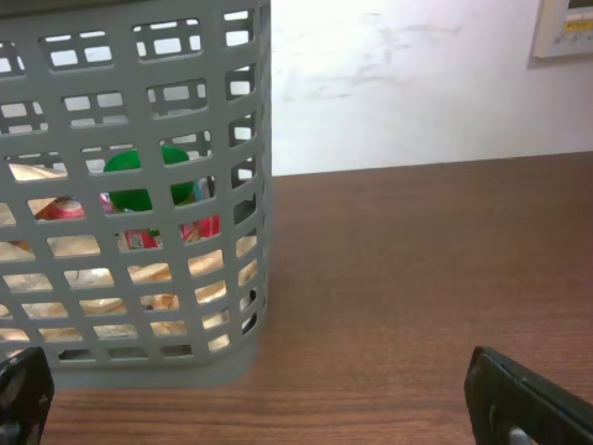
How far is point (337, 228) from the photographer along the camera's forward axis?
1.596 ft

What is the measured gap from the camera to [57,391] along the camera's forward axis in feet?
0.279

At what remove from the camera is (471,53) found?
55.3 centimetres

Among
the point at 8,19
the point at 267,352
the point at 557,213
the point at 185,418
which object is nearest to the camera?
the point at 8,19

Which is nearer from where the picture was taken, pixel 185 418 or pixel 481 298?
pixel 185 418

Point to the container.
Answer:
(57, 364)

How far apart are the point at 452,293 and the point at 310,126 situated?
1.055 ft

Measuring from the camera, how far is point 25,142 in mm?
166

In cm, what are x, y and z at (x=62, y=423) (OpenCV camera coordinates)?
(-16.7, 14.3, 27.0)

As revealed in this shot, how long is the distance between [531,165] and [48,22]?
0.641 metres

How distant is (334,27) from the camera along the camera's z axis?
526mm

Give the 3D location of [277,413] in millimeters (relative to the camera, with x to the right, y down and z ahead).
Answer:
(-14, 132, 276)

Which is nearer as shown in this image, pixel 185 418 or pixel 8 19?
pixel 8 19

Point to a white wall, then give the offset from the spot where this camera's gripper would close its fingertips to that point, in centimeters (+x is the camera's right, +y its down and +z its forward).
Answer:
[402,85], offset (15.4, -22.4, 47.5)

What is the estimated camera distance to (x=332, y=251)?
44.2 cm

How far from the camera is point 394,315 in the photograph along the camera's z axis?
1.160 ft

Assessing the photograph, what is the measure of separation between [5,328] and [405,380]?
0.919 ft

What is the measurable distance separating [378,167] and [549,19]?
0.278 m

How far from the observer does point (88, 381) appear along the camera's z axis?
0.961ft
